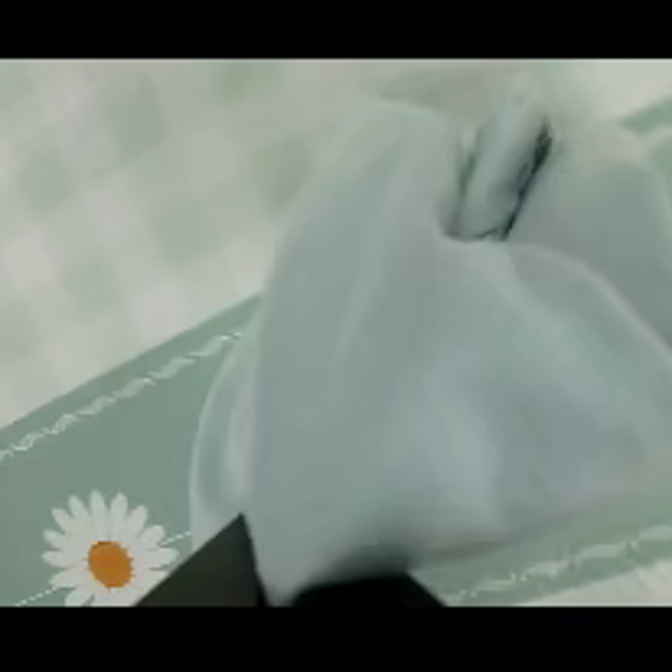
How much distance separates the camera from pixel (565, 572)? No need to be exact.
Looks like 50cm.
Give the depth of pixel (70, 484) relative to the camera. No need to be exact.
Somewhere near 57cm.
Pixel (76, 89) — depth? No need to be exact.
Close to 51cm.
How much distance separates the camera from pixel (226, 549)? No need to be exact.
Its depth is about 15cm.
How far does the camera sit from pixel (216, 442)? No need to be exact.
Roughly 53cm from the viewpoint.
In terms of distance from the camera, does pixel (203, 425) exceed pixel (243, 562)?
yes
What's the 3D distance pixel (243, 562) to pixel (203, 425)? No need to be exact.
It's about 40cm.
